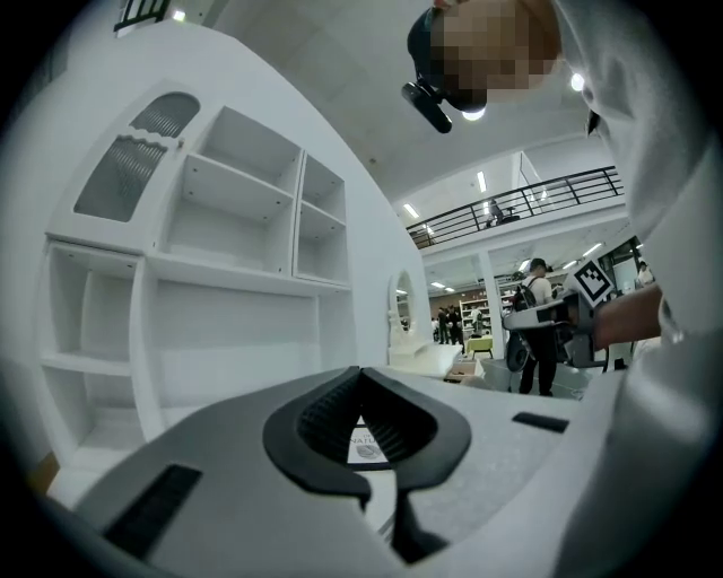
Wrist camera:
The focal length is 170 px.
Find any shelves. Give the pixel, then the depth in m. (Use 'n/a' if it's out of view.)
(225,226), 0.6 m
